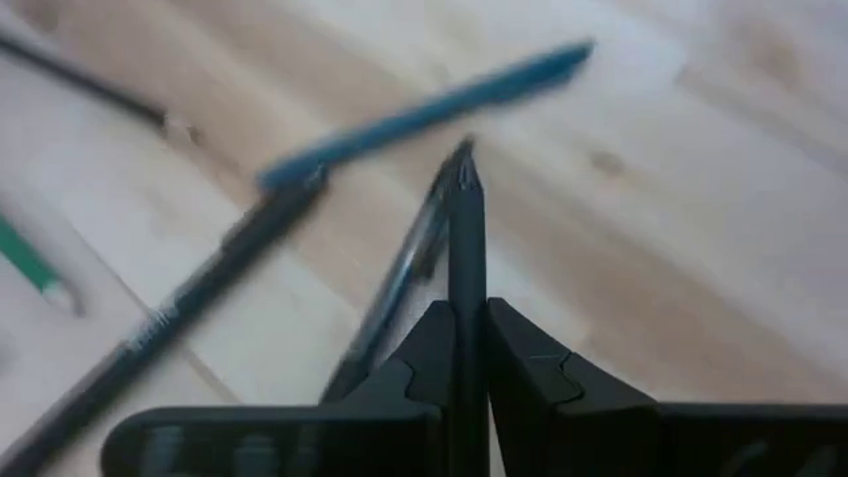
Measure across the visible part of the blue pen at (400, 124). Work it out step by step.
True size ≈ 14.0 cm
Edges: (259, 177), (588, 55)
Apparent size = sqrt((588 - 259)^2 + (177 - 55)^2) = 351 px
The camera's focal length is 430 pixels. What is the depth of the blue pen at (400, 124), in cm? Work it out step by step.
Depth = focal length * true size / apparent size = 430 * 14.0 / 351 = 17.2 cm
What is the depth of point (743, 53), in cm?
18.2
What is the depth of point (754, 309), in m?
0.142
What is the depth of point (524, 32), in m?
0.187
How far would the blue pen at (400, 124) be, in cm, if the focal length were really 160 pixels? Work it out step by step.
Depth = focal length * true size / apparent size = 160 * 14.0 / 351 = 6.4 cm
